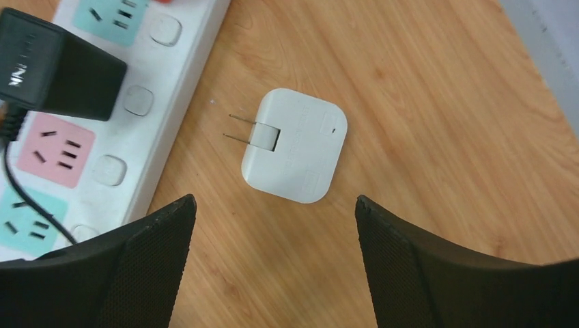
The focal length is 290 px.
To line up with the white adapter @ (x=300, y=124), does the gripper go right or left?
Right.
one word, left or right: which side of the white adapter is the white power strip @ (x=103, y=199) on in the picture?
Left.
When the white adapter is moved to the white power strip, is the motion up or down in the image?
Down.
